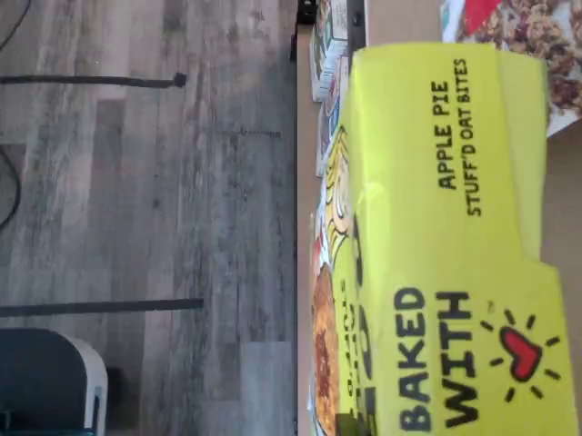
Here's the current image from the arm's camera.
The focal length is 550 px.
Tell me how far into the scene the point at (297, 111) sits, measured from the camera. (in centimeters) Approximately 107.6 centimeters.
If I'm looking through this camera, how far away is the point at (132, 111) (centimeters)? Approximately 112.8 centimeters.
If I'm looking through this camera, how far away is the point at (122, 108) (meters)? Approximately 1.129 meters.
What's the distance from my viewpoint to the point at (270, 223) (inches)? Approximately 42.4 inches.
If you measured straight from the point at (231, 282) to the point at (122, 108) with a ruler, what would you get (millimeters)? Approximately 429 millimeters.
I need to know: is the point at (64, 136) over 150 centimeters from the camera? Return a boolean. False
